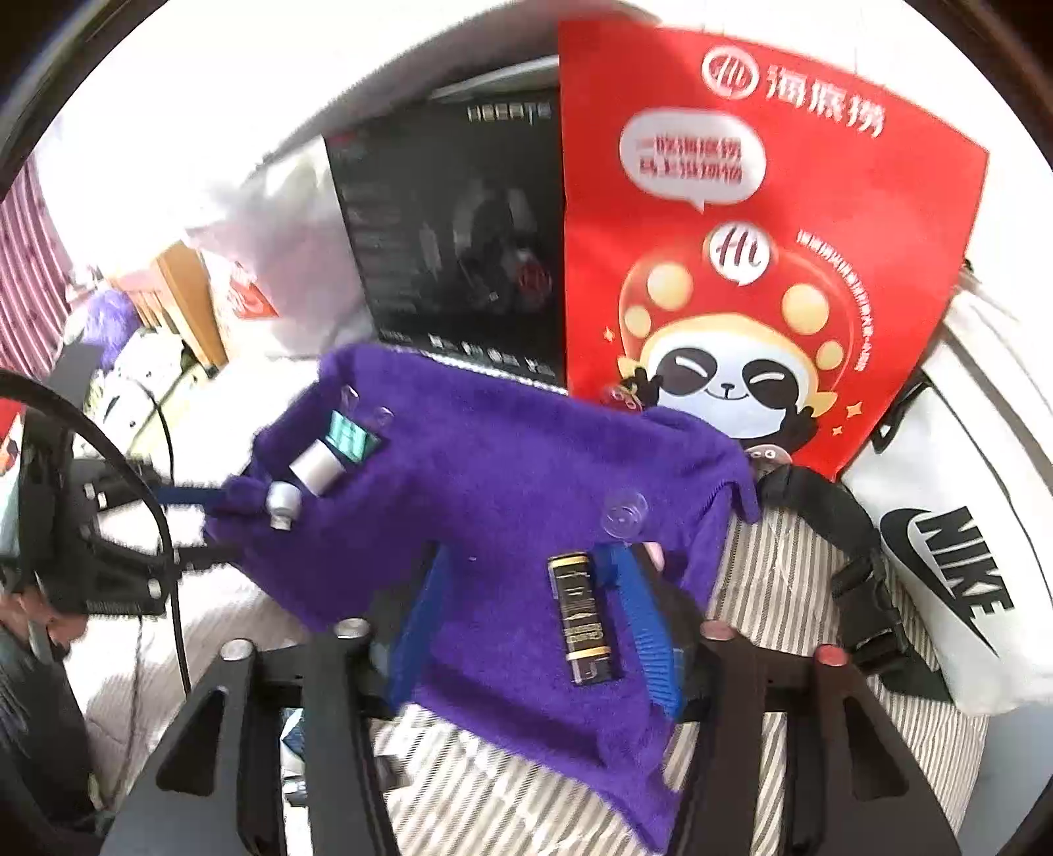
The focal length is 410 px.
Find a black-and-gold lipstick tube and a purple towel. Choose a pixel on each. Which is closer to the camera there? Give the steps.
Black-and-gold lipstick tube: pixel (583, 619), depth ≈ 20.6 cm
Purple towel: pixel (501, 461), depth ≈ 28.7 cm
Depths: 20.6 < 28.7
Closer: black-and-gold lipstick tube
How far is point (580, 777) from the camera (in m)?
0.136
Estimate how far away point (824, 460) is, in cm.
23.8
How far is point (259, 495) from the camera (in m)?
0.260
